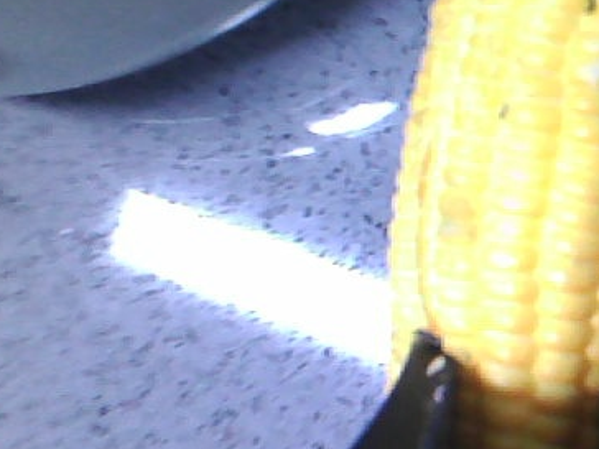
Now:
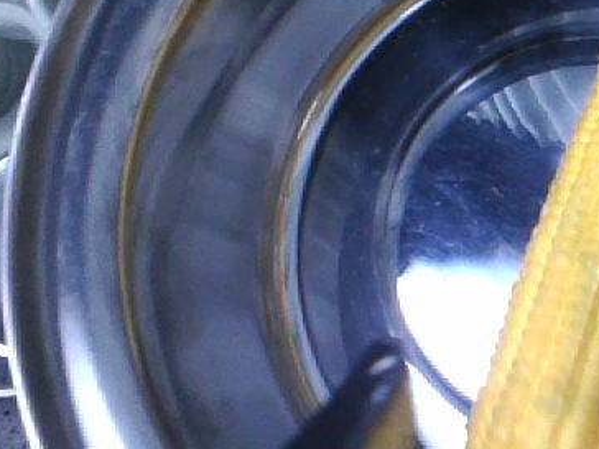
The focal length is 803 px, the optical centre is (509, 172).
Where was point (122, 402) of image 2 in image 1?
out of view
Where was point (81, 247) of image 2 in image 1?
out of view
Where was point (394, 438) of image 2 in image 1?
on the gripper
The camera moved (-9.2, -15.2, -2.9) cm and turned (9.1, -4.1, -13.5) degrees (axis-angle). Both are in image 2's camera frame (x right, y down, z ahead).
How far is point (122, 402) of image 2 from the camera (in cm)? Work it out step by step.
In image 1: out of view, so can't triangulate
Depth by eye ≈ 16.6 cm
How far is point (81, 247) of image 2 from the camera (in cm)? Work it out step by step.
In image 1: out of view, so can't triangulate
Depth by eye ≈ 17.7 cm
